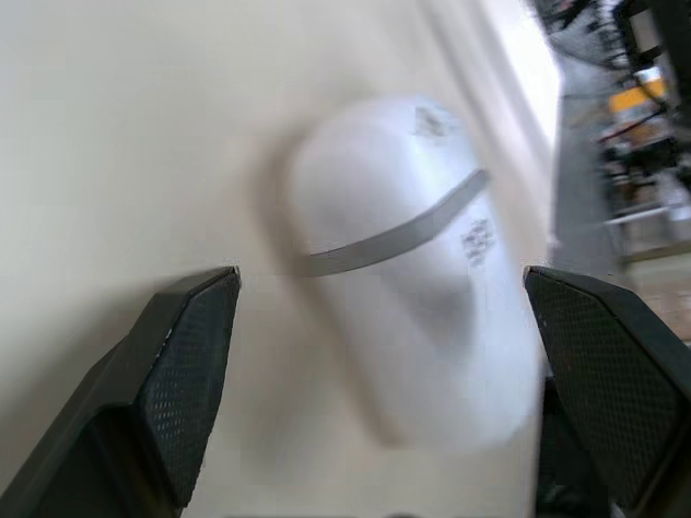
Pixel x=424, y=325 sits 105 millimeters from the camera.
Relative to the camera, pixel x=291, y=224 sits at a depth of 119 millimeters.
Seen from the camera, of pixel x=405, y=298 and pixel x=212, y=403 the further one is pixel x=405, y=298.
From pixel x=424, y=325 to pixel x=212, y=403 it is 52 millimeters.
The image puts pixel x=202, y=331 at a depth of 76 millimeters.
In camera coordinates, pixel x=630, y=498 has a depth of 63 millimeters.
